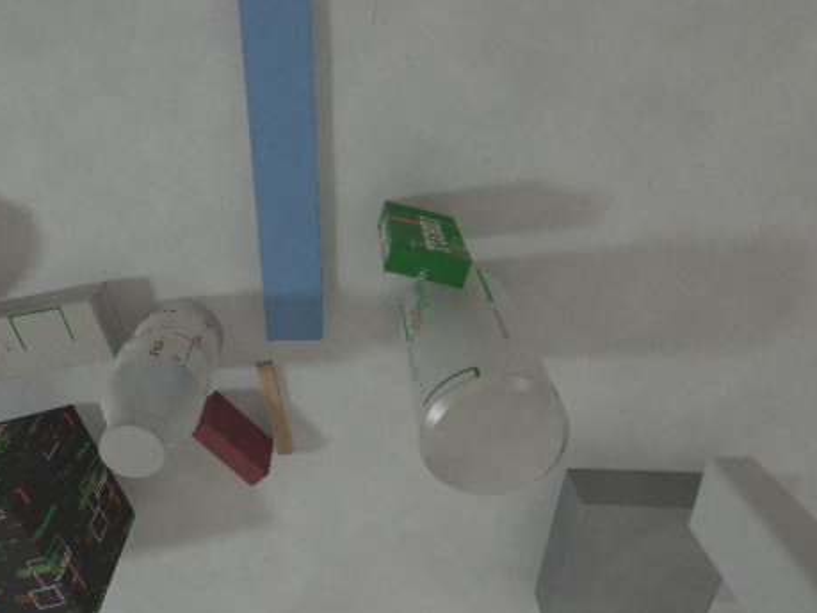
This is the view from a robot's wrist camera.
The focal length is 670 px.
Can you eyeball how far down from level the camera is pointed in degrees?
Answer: Roughly 63 degrees
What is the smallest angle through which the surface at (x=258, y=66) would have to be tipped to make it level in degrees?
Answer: Roughly 0 degrees
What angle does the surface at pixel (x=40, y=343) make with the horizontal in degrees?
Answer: Roughly 0 degrees
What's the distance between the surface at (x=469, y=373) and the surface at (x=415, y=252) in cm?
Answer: Roughly 6 cm
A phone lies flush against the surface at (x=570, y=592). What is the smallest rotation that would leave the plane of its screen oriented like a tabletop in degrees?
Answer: Roughly 0 degrees
